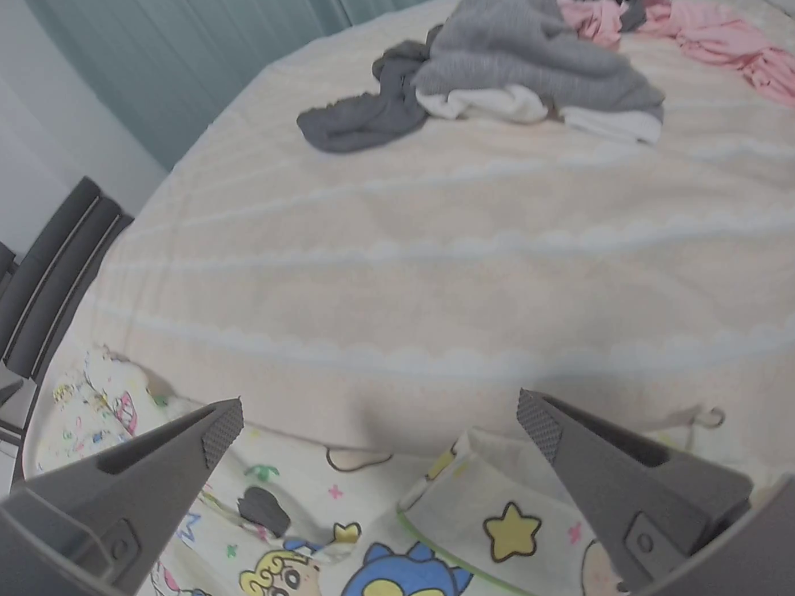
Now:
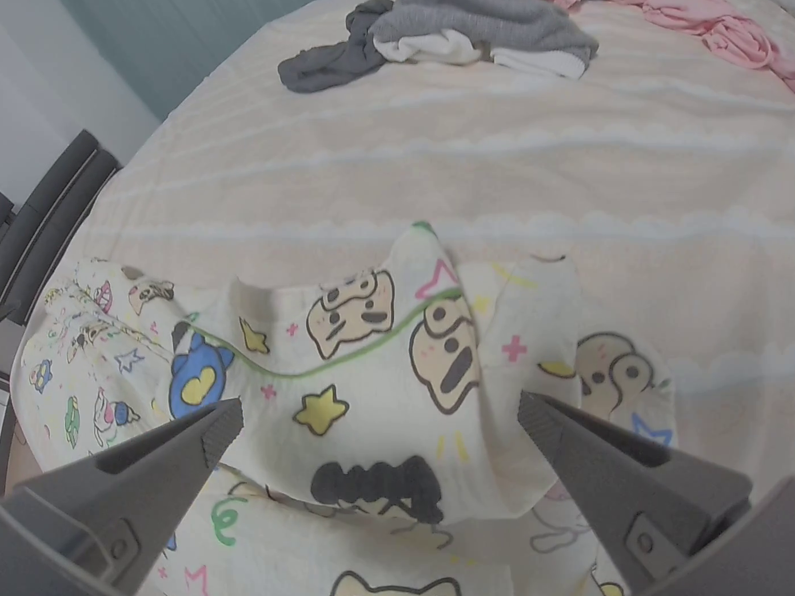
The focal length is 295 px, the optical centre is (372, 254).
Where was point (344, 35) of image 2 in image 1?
[371, 83]
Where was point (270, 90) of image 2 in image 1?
[292, 147]
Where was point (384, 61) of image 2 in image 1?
[428, 116]
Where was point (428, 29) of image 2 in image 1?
[488, 83]
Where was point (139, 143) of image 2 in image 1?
[144, 195]
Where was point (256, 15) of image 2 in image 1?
[256, 56]
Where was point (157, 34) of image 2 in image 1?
[157, 78]
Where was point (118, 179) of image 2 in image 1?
[124, 242]
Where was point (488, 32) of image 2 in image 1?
[562, 90]
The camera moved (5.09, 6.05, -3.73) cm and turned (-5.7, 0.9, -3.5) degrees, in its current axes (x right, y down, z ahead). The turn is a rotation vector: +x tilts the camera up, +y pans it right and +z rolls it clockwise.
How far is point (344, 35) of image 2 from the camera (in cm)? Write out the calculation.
Same point in image 1: (371, 83)
Lens distortion: too large to triangulate
Depth ≈ 44.5 cm
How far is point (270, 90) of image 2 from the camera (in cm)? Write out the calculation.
Same point in image 1: (292, 147)
Lens distortion: too large to triangulate
Depth ≈ 40.9 cm
